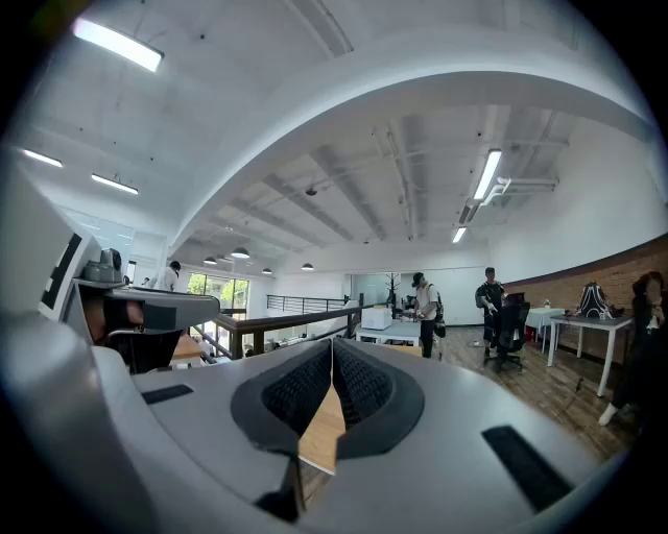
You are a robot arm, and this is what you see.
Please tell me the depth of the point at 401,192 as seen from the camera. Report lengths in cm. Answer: 323.3 centimetres, roughly.
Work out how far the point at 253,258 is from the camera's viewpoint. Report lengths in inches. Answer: 291.7 inches, roughly.
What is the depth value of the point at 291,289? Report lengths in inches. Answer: 307.5 inches, roughly.
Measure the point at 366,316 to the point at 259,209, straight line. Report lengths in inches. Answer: Best guess: 153.3 inches.
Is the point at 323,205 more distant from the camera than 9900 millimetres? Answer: No
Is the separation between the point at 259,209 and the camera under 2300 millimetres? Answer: No
